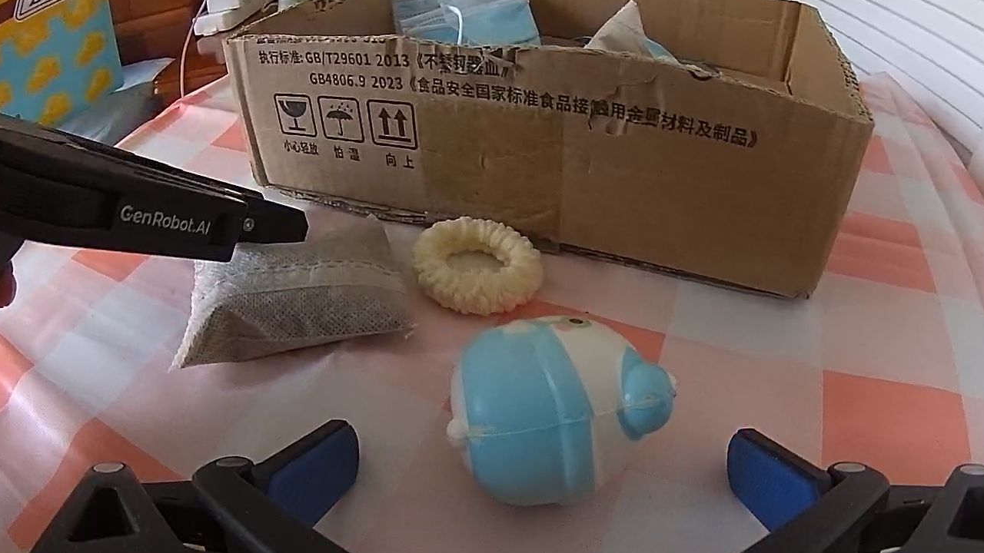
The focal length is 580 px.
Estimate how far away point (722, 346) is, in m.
0.182
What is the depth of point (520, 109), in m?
0.179
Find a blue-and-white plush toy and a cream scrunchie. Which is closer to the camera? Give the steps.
Blue-and-white plush toy: at (553, 400), depth ~ 11.5 cm
Cream scrunchie: at (477, 293), depth ~ 18.3 cm
Depths: 11.5 < 18.3
Closer to the camera: blue-and-white plush toy
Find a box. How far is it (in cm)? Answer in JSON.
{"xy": [719, 167], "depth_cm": 17.1}
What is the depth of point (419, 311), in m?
0.187
